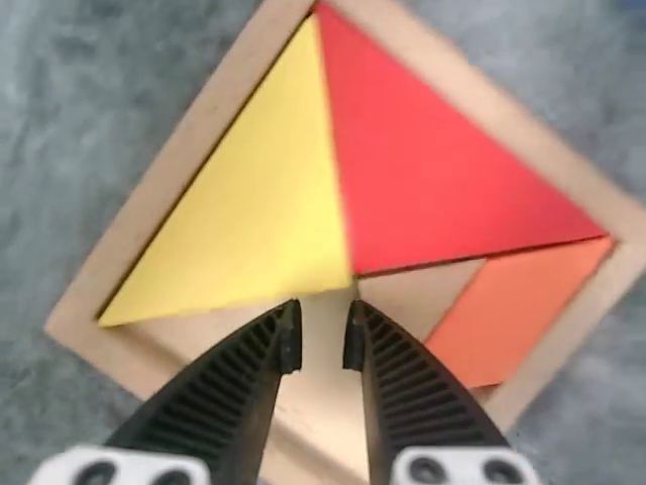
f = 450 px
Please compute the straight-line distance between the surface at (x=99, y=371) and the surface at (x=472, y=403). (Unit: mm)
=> 106 millimeters
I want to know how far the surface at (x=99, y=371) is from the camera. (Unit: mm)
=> 133 millimeters
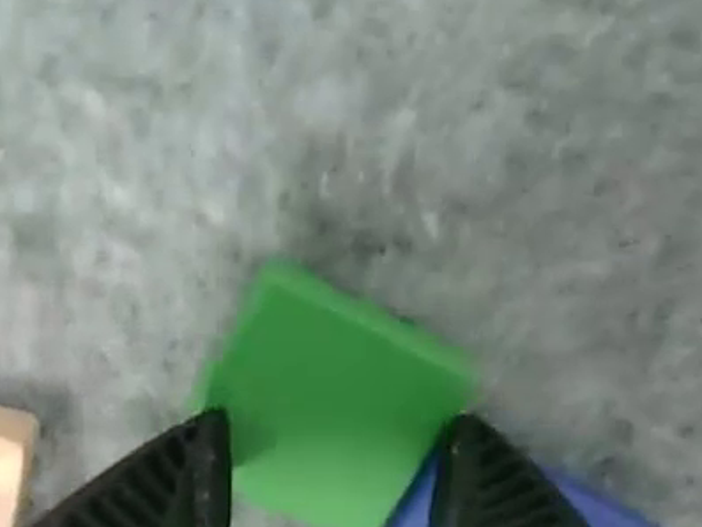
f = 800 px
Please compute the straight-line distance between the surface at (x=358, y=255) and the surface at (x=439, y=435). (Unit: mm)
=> 31 millimeters
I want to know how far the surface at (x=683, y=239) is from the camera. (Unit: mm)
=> 125 millimeters
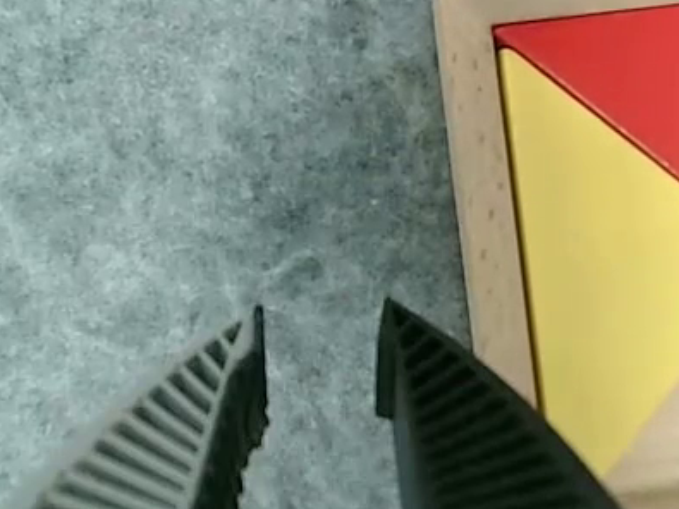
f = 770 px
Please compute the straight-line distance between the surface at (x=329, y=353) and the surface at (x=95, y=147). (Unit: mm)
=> 65 millimeters
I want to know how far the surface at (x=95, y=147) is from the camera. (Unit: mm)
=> 161 millimeters
